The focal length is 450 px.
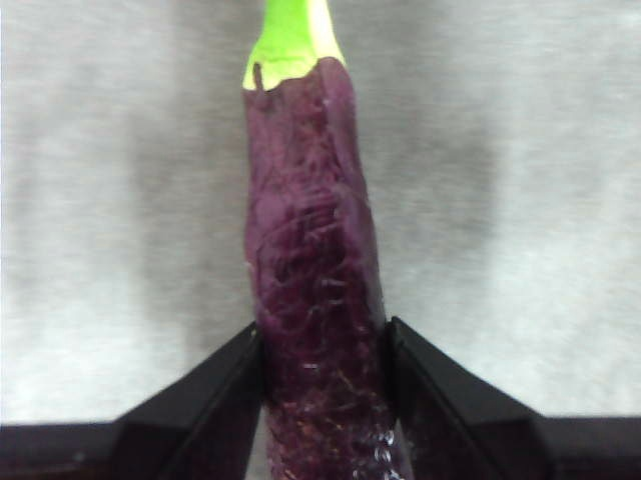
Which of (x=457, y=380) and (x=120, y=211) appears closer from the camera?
(x=457, y=380)

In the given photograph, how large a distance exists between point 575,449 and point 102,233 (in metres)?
0.131

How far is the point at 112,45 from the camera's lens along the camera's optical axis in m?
0.131

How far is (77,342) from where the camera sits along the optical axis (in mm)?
142

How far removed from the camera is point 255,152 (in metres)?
0.109

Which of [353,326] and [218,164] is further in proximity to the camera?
[218,164]

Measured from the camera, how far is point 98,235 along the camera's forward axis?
5.43 inches

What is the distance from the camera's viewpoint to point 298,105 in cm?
10.4

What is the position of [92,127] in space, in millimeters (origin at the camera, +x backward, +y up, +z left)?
(-134, 33, 69)

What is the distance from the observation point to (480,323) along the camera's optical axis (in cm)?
15.2

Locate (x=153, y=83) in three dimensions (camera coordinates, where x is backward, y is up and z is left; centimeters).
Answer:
(-13.3, 4.6, 5.1)

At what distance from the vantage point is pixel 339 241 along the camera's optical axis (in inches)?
4.12

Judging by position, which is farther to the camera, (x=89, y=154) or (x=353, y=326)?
(x=89, y=154)

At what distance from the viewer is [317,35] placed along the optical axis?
0.104m

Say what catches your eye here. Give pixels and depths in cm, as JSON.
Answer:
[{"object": "eggplant", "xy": [315, 269], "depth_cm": 10.5}]

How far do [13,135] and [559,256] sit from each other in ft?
0.565

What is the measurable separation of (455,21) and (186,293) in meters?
0.117

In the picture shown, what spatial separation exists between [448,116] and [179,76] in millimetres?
82
